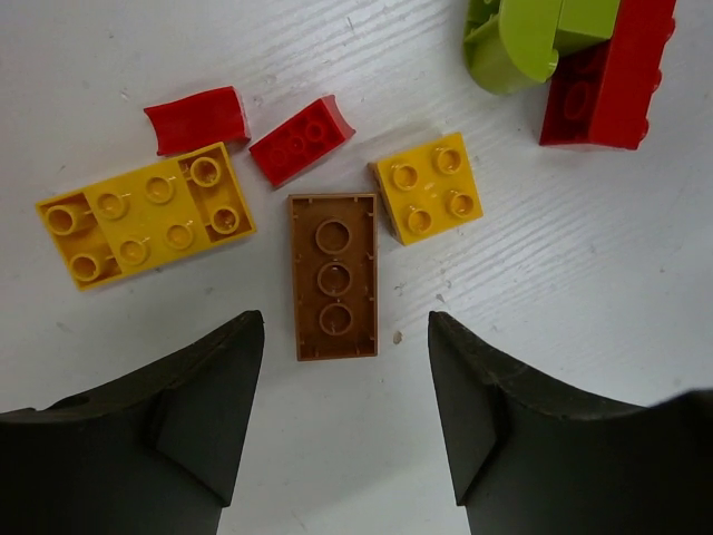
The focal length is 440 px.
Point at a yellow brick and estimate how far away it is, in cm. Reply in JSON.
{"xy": [427, 183], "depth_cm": 15.1}
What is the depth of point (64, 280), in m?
0.160
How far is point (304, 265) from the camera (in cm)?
16.2
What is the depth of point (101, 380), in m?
0.172
